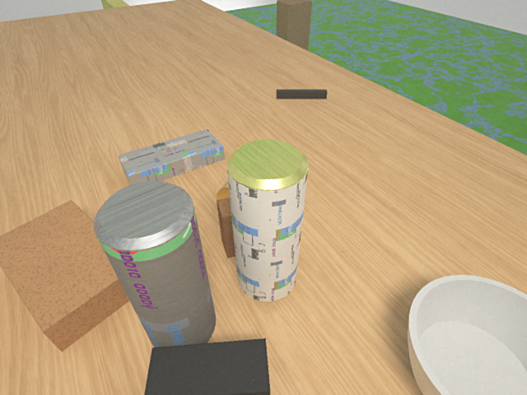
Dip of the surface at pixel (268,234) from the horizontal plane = 90°
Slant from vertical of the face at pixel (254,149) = 90°
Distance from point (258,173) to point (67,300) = 178 millimetres
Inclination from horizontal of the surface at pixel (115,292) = 90°
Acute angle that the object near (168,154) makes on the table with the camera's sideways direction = 31°
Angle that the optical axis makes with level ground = 42°
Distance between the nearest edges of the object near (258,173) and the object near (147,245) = 29 millimetres
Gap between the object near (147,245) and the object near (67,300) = 26 millimetres
